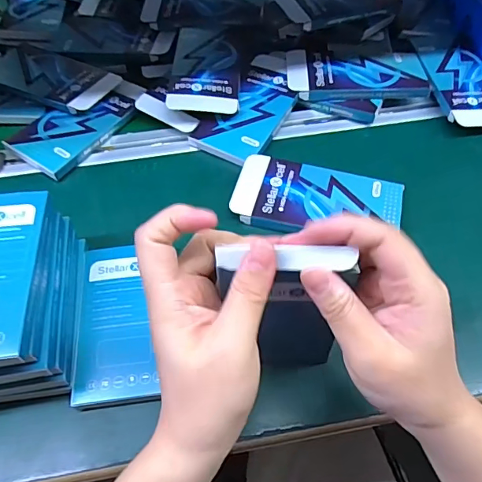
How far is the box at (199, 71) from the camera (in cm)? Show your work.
Edges: (202, 28), (202, 112)
Actual size ≈ 9.6 cm
Apparent size = 112 − 28 = 84 px
Focal length ≈ 440 px
Distance from the camera = focal length × actual size / apparent size = 440 × 9.6 / 84 = 50.3 cm
